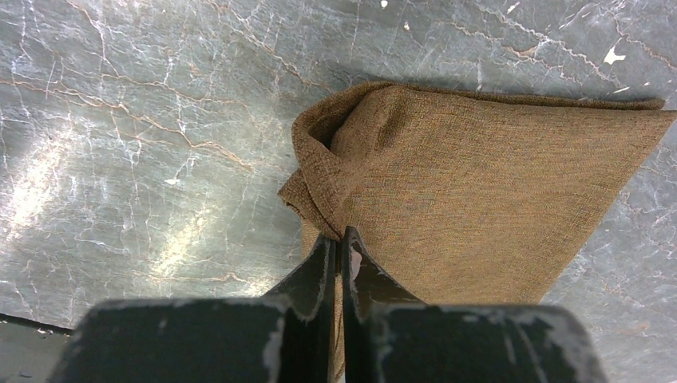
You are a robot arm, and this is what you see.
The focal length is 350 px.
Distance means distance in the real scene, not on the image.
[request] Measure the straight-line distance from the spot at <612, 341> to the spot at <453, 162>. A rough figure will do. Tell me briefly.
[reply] My estimate is 37 centimeters.
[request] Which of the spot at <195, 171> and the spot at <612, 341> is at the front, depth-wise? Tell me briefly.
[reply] It looks like the spot at <195, 171> is nearer.
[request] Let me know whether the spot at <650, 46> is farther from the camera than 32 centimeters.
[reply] no
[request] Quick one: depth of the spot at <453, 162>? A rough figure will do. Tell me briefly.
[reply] Depth: 19 centimeters.
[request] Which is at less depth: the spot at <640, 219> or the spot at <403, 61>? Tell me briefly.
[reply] The spot at <403, 61>.
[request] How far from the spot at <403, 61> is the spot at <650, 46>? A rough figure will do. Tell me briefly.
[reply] I'd say 12 centimeters.
